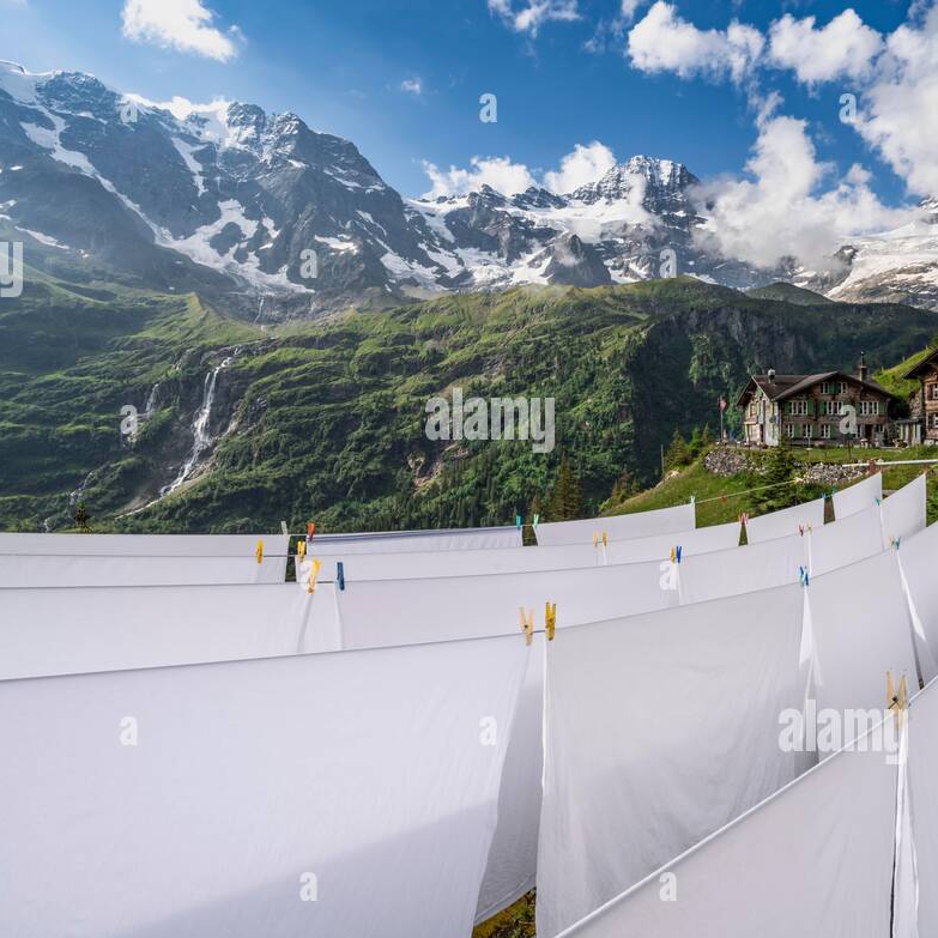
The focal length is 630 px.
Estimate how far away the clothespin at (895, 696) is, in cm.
263.4
